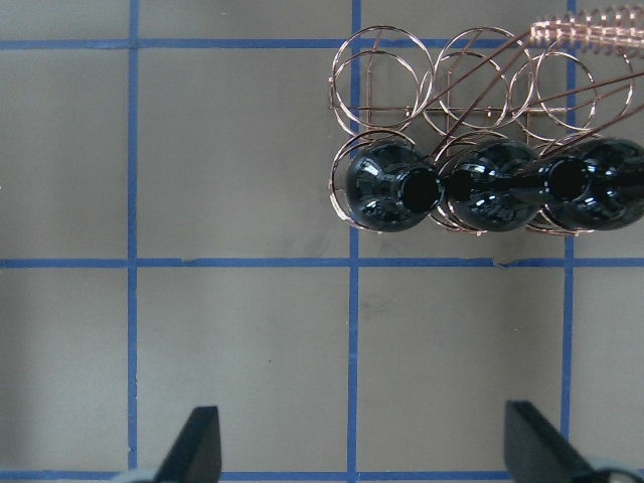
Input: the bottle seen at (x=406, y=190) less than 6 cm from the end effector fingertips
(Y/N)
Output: N
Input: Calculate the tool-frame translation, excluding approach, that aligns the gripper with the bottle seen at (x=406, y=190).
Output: 3.4 cm right / 7.4 cm up
